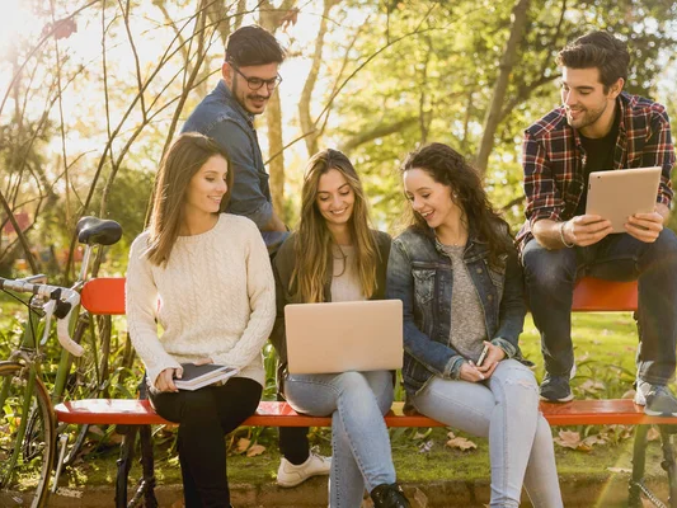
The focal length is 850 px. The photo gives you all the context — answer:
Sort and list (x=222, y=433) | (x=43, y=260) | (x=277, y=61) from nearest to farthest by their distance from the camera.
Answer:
(x=222, y=433)
(x=277, y=61)
(x=43, y=260)

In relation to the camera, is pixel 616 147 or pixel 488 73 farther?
pixel 488 73

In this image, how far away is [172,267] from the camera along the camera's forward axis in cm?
329

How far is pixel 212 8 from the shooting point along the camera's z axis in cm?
472

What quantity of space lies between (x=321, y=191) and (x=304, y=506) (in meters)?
1.38

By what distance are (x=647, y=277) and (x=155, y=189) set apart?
195 cm

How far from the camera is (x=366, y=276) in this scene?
3403mm

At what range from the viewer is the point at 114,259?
13987mm

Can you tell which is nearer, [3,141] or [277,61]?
[277,61]

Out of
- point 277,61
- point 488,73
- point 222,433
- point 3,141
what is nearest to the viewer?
point 222,433

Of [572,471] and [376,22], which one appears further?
[376,22]

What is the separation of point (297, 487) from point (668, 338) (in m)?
1.66

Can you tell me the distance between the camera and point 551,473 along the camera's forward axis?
3.00m

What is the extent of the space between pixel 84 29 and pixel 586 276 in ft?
9.92

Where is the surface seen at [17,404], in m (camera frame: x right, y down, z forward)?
(-1.51, 0.71, 4.02)

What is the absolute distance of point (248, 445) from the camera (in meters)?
4.10

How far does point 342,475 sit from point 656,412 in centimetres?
122

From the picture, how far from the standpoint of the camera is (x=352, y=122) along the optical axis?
53.2ft

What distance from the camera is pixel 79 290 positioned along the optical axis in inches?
144

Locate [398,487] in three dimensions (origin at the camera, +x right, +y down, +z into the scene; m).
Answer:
(0.20, 0.79, 2.90)

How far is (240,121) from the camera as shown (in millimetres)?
3655

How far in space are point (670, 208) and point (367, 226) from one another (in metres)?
1.20

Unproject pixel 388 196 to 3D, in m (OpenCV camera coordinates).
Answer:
(0.96, -1.12, 16.54)
